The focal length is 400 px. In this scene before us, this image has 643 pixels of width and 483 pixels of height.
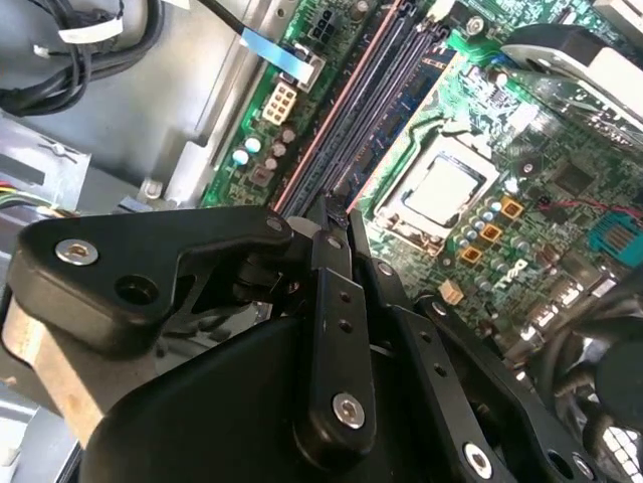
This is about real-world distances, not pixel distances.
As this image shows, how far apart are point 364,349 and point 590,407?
189 mm

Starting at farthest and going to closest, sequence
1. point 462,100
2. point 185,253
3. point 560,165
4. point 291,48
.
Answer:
point 560,165
point 462,100
point 291,48
point 185,253

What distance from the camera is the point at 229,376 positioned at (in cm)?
6.7

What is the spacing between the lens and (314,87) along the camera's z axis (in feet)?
0.660

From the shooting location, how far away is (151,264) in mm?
75

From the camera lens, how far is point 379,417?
2.90 inches

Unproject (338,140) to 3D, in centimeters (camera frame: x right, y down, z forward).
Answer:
(0.9, -5.3, 21.0)

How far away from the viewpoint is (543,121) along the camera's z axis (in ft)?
0.719

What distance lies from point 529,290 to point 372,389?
0.250 meters

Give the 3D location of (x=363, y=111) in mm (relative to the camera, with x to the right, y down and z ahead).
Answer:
(22, -67, 205)

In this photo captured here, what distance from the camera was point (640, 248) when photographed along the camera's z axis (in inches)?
8.89

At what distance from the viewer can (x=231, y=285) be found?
4.15 inches

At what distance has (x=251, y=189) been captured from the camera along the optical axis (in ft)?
0.765

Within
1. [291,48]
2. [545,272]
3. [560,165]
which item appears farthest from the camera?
[545,272]

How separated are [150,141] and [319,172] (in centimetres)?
10.4

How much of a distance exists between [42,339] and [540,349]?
253mm

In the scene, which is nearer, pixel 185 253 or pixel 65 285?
pixel 65 285

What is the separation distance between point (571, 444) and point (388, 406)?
0.041 m

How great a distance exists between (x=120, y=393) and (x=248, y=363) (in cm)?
2.1

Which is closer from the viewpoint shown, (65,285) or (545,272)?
(65,285)

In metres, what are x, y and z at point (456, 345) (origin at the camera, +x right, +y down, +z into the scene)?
(0.036, 0.028, 0.104)

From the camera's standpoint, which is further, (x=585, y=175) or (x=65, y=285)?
(x=585, y=175)

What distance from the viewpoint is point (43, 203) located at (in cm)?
18.6
